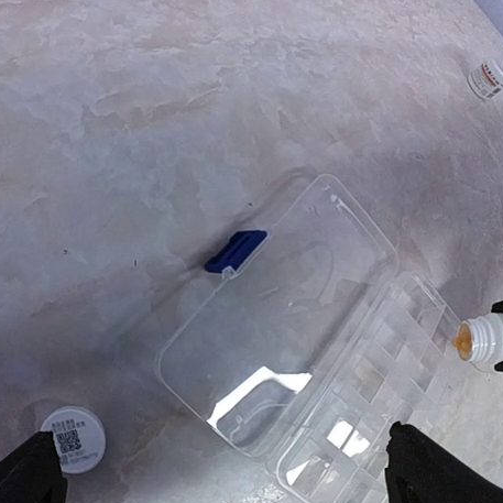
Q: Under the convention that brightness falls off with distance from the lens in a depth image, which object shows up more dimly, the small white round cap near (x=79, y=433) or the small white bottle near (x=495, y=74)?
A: The small white bottle.
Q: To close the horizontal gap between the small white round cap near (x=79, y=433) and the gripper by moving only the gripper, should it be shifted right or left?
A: Left.
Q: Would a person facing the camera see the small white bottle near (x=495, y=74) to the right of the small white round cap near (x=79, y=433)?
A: No.
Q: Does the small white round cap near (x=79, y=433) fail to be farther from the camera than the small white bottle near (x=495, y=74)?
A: Yes.
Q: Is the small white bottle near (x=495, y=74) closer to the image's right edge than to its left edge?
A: Yes.
